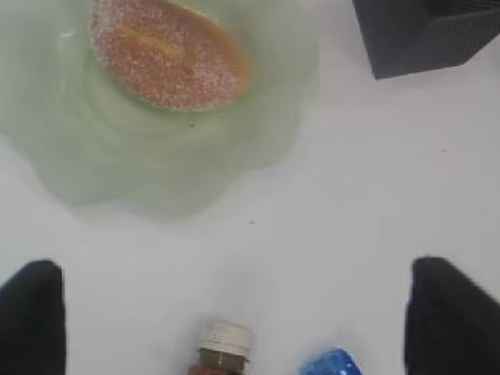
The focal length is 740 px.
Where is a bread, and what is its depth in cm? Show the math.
Location: (169, 57)
Edge pixels: (90, 22), (245, 89)
Apparent span = √((245 − 90)² + (89 − 22)²) = 169 px
Real span ≈ 11.1 cm
Distance from the camera = focal length × real span / apparent span = 740 × 11.1 / 169 = 48.6 cm
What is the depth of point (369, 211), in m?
0.514
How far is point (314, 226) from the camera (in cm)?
50.6
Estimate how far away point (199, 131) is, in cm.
51.4
